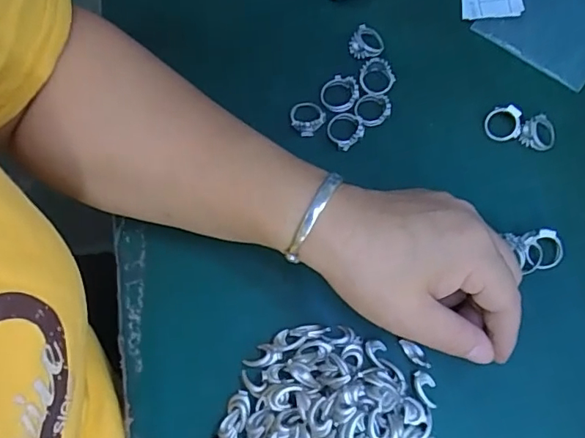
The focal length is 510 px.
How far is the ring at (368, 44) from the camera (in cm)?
33.3
